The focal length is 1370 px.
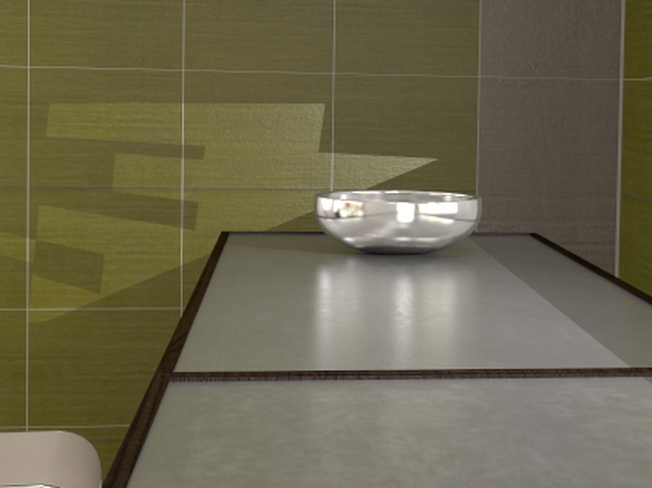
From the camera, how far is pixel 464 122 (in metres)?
4.90

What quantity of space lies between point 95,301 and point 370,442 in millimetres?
3860

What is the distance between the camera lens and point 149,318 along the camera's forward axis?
4.94m

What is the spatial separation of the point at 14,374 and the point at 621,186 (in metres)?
2.24

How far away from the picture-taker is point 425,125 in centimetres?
489

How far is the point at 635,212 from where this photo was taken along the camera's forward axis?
4.72m

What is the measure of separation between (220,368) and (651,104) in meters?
3.32

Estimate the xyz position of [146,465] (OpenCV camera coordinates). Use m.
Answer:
(-0.14, 0.17, 1.10)

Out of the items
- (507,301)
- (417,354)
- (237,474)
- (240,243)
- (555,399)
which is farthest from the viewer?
(240,243)

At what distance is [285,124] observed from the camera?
488cm

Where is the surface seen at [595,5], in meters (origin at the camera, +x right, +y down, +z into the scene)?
(0.97, -0.86, 4.86)

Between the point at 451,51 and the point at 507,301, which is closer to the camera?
the point at 507,301

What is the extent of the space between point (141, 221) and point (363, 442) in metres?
3.81

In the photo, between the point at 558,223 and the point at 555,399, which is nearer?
the point at 555,399

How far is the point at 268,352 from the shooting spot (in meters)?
1.56

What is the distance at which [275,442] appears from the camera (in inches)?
45.8

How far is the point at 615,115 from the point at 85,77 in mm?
1883

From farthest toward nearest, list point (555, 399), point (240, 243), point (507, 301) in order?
point (240, 243), point (507, 301), point (555, 399)

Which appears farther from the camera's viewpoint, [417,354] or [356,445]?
[417,354]

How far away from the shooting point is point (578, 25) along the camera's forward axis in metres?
4.87

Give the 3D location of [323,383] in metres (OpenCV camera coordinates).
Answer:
(0.00, 0.14, 1.39)

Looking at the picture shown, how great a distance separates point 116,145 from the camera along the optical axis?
4873mm

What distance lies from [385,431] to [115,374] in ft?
12.6
